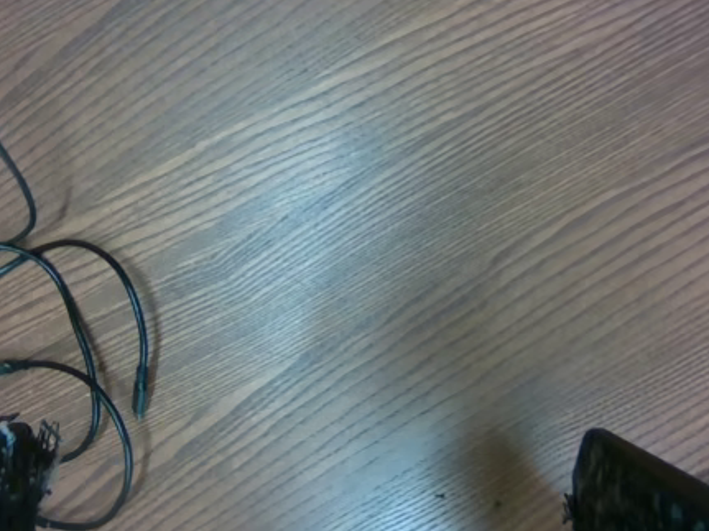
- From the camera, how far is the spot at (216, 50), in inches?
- 14 in.
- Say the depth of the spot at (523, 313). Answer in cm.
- 37 cm.
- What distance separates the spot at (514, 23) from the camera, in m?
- 0.37 m.
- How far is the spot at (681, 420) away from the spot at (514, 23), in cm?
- 29 cm.
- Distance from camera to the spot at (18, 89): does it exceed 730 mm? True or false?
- False.
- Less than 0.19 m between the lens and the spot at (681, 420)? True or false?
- False.
